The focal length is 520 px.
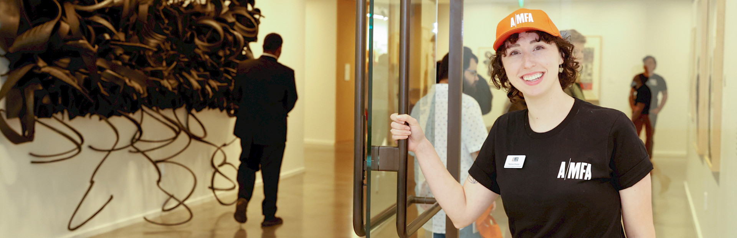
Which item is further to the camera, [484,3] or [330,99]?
[330,99]

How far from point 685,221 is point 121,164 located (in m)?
3.98

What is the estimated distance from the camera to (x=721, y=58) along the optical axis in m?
1.78

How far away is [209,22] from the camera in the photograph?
182 inches

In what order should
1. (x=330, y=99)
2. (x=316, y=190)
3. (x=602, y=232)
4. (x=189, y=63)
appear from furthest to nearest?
(x=330, y=99) → (x=316, y=190) → (x=189, y=63) → (x=602, y=232)

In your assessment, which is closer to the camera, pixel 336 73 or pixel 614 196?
pixel 614 196

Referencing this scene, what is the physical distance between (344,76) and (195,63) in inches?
245

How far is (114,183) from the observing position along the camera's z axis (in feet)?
13.8

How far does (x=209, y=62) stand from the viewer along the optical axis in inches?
189

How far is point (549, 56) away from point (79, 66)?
3.39 meters

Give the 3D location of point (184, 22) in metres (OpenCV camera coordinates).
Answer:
(-1.58, -0.83, 4.47)

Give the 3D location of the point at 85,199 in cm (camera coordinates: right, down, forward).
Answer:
(-213, 60, 391)

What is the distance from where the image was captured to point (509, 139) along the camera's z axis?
113 centimetres

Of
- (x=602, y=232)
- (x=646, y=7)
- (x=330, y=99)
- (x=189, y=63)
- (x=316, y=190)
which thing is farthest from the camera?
(x=330, y=99)

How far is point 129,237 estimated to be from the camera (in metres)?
3.84

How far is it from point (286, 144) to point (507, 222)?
5.21 m

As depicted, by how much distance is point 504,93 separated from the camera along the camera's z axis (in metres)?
1.80

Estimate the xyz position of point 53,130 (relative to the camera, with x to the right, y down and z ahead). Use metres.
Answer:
(-2.16, 0.08, 3.56)

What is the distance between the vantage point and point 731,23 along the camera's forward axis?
66.2 inches

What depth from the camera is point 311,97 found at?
34.9ft

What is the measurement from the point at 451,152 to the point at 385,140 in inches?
12.2

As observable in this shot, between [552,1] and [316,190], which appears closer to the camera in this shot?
[552,1]

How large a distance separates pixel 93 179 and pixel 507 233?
341 cm
